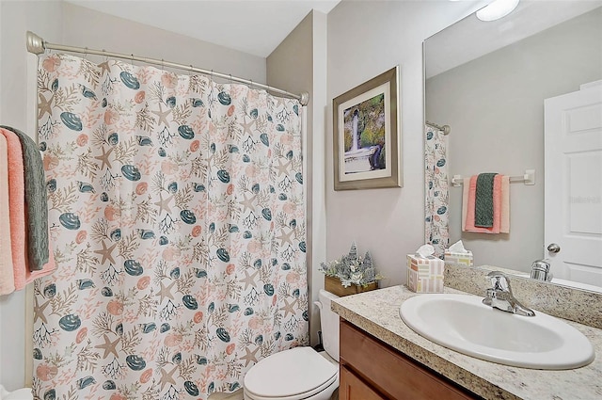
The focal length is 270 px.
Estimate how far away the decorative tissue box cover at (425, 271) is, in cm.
108.2
